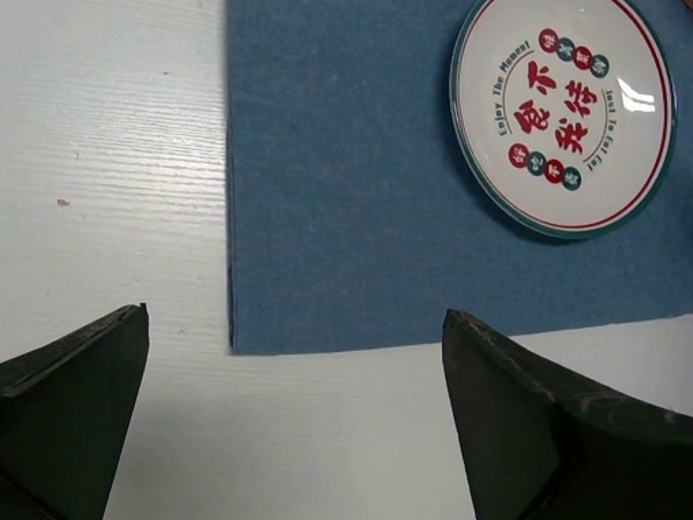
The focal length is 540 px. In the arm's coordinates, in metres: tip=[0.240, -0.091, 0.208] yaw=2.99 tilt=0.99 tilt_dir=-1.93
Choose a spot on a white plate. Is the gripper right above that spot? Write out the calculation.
White plate: pixel (562, 100)
Spot straight below the gripper: (209, 307)
Offset right in the image ≈ 0.262 m
Offset up in the image ≈ 0.157 m
Image right, in the arm's axes = (cos(yaw), sin(yaw)) = (cos(2.99), sin(2.99)) = (-0.989, 0.151)
Image up, in the arm's axes = (-sin(yaw), cos(yaw)) = (-0.151, -0.989)
Move = offset right × image right + offset up × image up = 0.262 × (-0.989, 0.151) + 0.157 × (-0.151, -0.989) = (-0.283, -0.116) m
New position = tip + move = (0.240, -0.091) + (-0.283, -0.116) = (-0.043, -0.207) m
Distance to move = √((-0.283)² + (-0.116)²) = 0.306 m
Lined up (within 0.02 m)? 0.306 ≥ 0.02, so no
